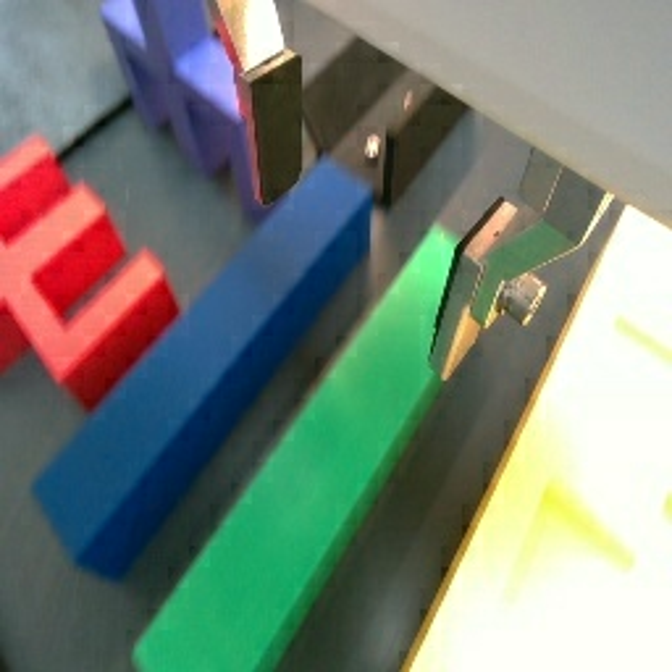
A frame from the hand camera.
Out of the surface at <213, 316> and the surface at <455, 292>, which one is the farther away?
The surface at <213, 316>

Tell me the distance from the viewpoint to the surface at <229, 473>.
8 in

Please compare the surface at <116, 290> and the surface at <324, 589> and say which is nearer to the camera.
The surface at <324, 589>

